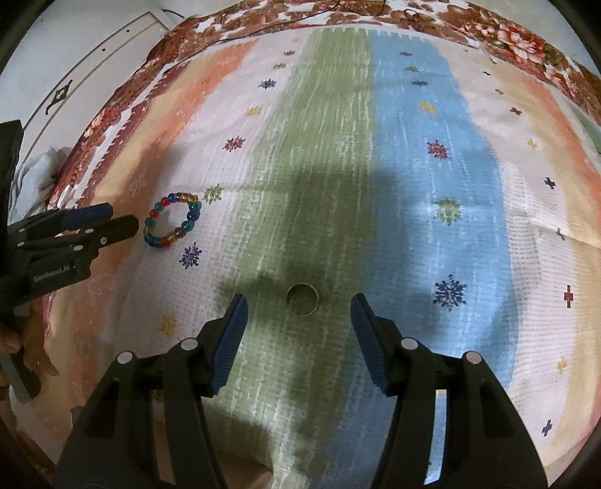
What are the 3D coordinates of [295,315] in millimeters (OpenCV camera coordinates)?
(-3, 44, 138)

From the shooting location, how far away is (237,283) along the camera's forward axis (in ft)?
0.502

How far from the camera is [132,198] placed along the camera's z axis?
217 mm

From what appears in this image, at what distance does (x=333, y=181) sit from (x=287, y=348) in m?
0.122

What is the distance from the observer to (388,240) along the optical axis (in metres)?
0.144

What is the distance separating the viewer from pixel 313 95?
21.8 cm

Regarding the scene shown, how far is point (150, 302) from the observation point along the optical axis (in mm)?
160

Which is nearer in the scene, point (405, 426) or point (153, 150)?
point (405, 426)

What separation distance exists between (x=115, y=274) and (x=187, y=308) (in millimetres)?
110

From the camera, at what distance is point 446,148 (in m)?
0.159

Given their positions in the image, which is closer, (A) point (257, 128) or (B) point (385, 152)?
(B) point (385, 152)

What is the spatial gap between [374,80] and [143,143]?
331 millimetres

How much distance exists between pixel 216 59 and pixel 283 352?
51.8 centimetres

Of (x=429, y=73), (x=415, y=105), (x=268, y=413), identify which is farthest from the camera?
(x=429, y=73)

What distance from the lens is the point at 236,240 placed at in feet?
0.547

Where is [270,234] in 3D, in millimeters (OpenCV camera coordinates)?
(-22, -6, 163)

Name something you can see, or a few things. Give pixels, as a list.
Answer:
- small ring (302,300)

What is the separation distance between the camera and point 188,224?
0.181 m
